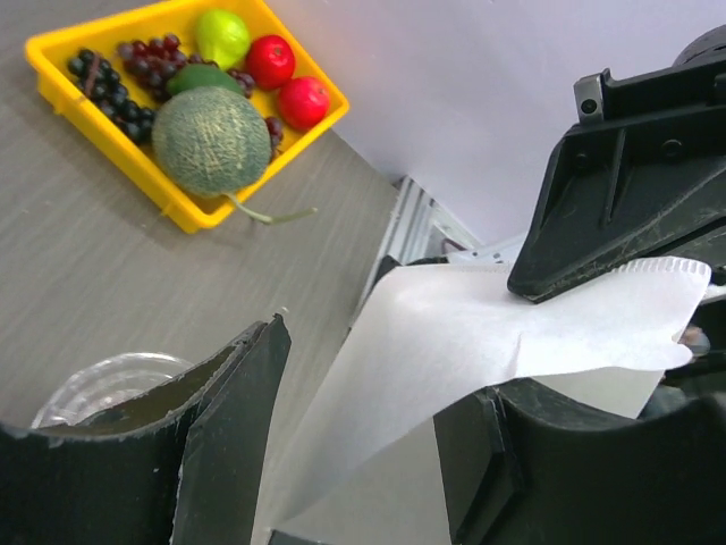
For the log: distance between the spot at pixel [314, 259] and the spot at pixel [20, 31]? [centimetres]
42.5 cm
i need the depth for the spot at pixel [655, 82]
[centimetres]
16.8 cm
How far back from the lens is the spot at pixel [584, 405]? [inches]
3.0 in
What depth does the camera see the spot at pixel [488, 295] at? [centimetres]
14.9 cm
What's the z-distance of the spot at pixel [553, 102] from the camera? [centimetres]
68.7 cm
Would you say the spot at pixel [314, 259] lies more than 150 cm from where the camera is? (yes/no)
no
